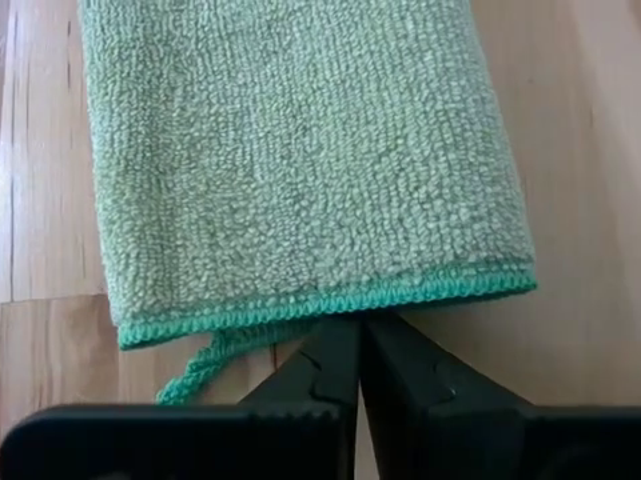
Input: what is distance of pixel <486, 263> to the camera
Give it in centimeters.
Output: 8.8
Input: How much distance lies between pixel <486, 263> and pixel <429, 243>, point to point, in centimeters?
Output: 1.2
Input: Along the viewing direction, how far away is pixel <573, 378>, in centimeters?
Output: 9.9
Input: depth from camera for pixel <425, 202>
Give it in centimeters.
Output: 9.2
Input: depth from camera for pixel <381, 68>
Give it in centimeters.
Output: 10.1
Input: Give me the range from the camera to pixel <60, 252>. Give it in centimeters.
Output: 12.9
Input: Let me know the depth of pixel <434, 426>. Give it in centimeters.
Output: 5.5
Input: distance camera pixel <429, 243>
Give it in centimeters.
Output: 9.0
